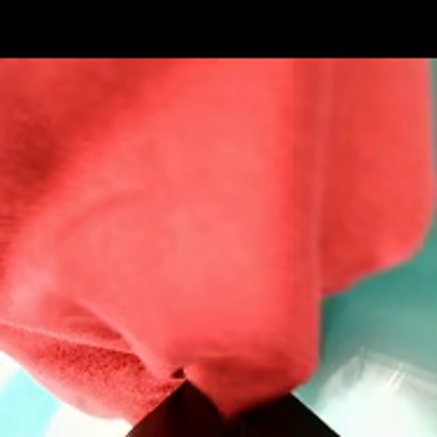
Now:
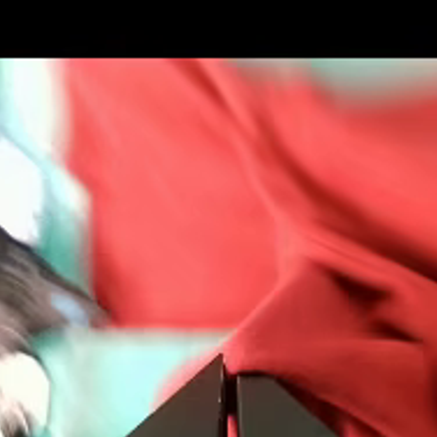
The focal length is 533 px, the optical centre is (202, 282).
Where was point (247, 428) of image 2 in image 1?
on the gripper
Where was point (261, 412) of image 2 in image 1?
on the gripper
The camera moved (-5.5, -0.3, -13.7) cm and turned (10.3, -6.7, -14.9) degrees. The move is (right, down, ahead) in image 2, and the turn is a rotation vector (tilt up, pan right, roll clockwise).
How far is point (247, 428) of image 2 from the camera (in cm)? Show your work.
Match in image 1: it moves with the camera, so can't triangulate
Estimated depth: about 13.8 cm
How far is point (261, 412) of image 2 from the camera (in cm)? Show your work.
Match in image 1: it moves with the camera, so can't triangulate
Estimated depth: about 14.5 cm
